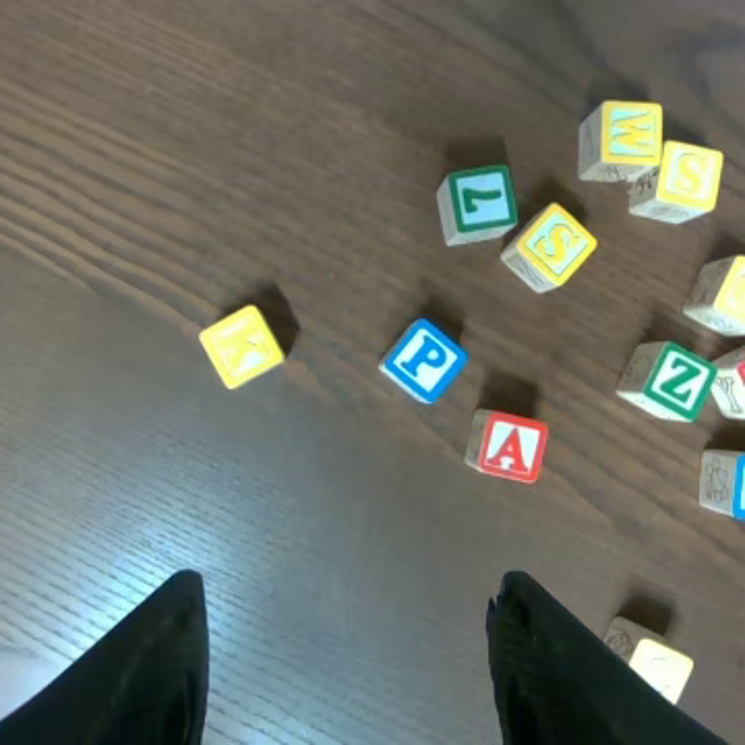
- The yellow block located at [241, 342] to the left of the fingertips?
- yes
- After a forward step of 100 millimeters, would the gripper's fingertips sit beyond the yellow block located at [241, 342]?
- no
